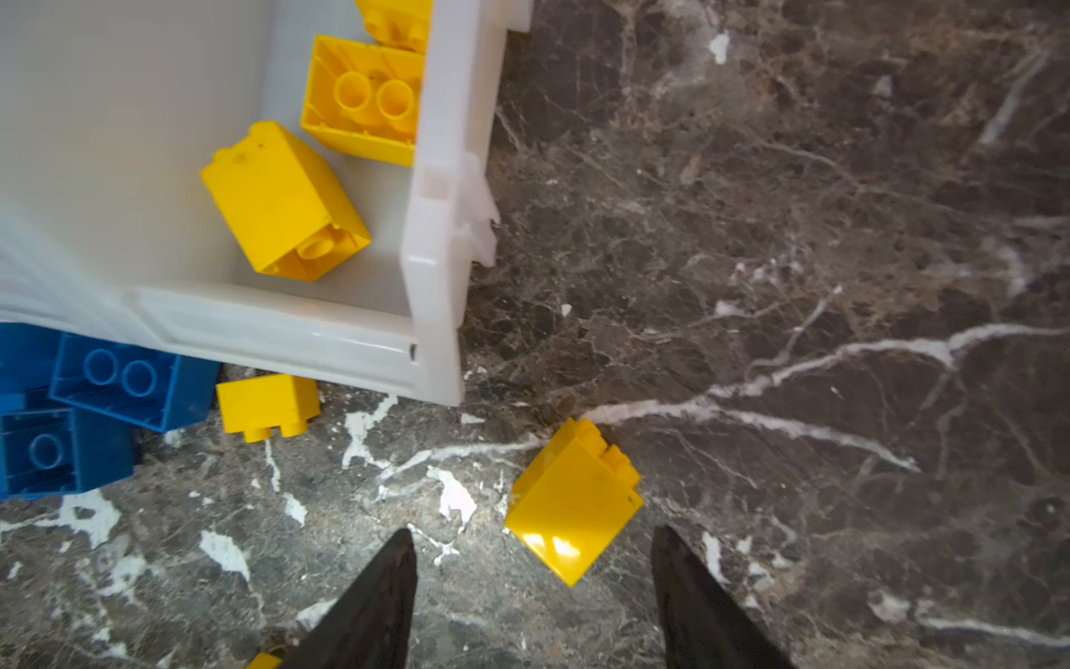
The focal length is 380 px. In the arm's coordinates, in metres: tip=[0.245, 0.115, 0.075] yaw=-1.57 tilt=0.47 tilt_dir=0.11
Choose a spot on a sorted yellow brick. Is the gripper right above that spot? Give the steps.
Sorted yellow brick: pixel (262, 402)
Going straight down, the gripper lands at: (534, 489)
Error right in the picture ≈ -0.108 m
Error up in the picture ≈ 0.025 m
Picture right, in the arm's axes = (cos(yaw), sin(yaw)) = (cos(-1.57), sin(-1.57)) = (0.001, -1.000)
Picture up, in the arm's axes = (-sin(yaw), cos(yaw)) = (1.000, 0.001)
Move = error right × picture right + error up × picture up = -0.108 × (0.001, -1.000) + 0.025 × (1.000, 0.001) = (0.025, 0.108) m
New position = tip + move = (0.245, 0.115) + (0.025, 0.108) = (0.270, 0.223) m
Distance to move = √(0.025² + 0.108²) = 0.111 m
Lined up (within 0.02 m)? 0.111 ≥ 0.02, so no
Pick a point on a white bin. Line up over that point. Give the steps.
White bin: pixel (135, 85)
Going straight down, the gripper lands at: (534, 489)
Error right in the picture ≈ -0.118 m
Error up in the picture ≈ 0.122 m
Picture right, in the arm's axes = (cos(yaw), sin(yaw)) = (cos(-1.57), sin(-1.57)) = (0.001, -1.000)
Picture up, in the arm's axes = (-sin(yaw), cos(yaw)) = (1.000, 0.001)
Move = error right × picture right + error up × picture up = -0.118 × (0.001, -1.000) + 0.122 × (1.000, 0.001) = (0.122, 0.118) m
New position = tip + move = (0.245, 0.115) + (0.122, 0.118) = (0.367, 0.233) m
Distance to move = √(0.122² + 0.118²) = 0.170 m
Lined up to begin with (within 0.02 m)? 0.170 ≥ 0.02, so no
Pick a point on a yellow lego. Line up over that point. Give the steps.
Yellow lego: pixel (295, 224)
Going straight down, the gripper lands at: (534, 489)
Error right in the picture ≈ -0.080 m
Error up in the picture ≈ 0.086 m
Picture right, in the arm's axes = (cos(yaw), sin(yaw)) = (cos(-1.57), sin(-1.57)) = (0.001, -1.000)
Picture up, in the arm's axes = (-sin(yaw), cos(yaw)) = (1.000, 0.001)
Move = error right × picture right + error up × picture up = -0.080 × (0.001, -1.000) + 0.086 × (1.000, 0.001) = (0.086, 0.080) m
New position = tip + move = (0.245, 0.115) + (0.086, 0.080) = (0.331, 0.195) m
Distance to move = √(0.086² + 0.080²) = 0.117 m
Lined up to begin with (within 0.02 m)? 0.117 ≥ 0.02, so no
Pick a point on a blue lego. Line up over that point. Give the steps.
Blue lego: pixel (154, 388)
Going straight down, the gripper lands at: (534, 489)
Error right in the picture ≈ -0.147 m
Error up in the picture ≈ 0.031 m
Picture right, in the arm's axes = (cos(yaw), sin(yaw)) = (cos(-1.57), sin(-1.57)) = (0.001, -1.000)
Picture up, in the arm's axes = (-sin(yaw), cos(yaw)) = (1.000, 0.001)
Move = error right × picture right + error up × picture up = -0.147 × (0.001, -1.000) + 0.031 × (1.000, 0.001) = (0.031, 0.147) m
New position = tip + move = (0.245, 0.115) + (0.031, 0.147) = (0.276, 0.262) m
Distance to move = √(0.031² + 0.147²) = 0.150 m
Lined up to begin with (within 0.02 m)? 0.150 ≥ 0.02, so no
